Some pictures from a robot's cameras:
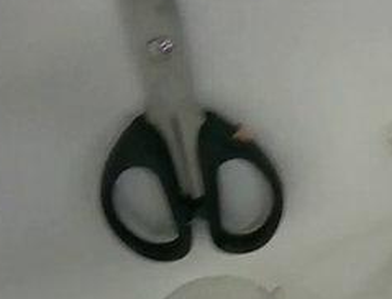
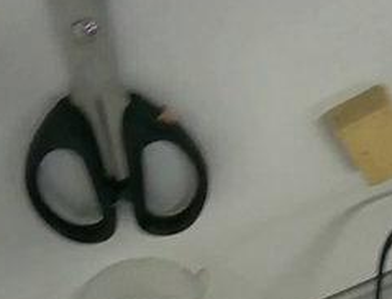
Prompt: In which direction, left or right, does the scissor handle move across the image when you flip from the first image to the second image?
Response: left

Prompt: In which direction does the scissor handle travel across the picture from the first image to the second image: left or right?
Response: left

